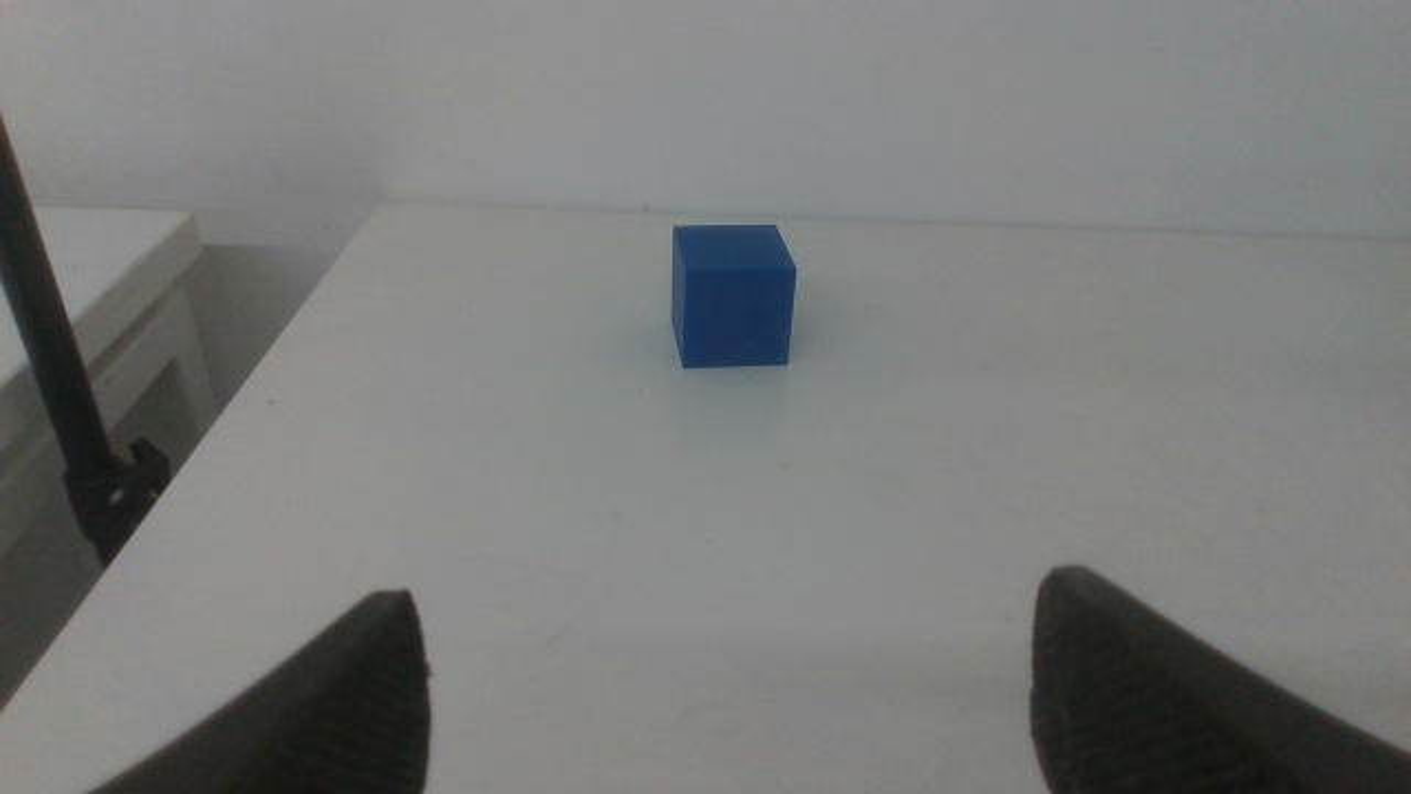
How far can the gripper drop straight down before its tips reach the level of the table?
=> 153 mm
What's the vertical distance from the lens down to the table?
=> 243 mm
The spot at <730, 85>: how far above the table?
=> 84 mm
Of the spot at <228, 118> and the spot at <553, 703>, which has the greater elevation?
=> the spot at <228, 118>
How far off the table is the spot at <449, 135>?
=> 49 mm
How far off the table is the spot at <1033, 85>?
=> 89 mm
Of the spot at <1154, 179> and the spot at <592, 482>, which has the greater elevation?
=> the spot at <1154, 179>
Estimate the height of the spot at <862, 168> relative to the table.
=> 36 mm
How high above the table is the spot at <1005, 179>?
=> 31 mm
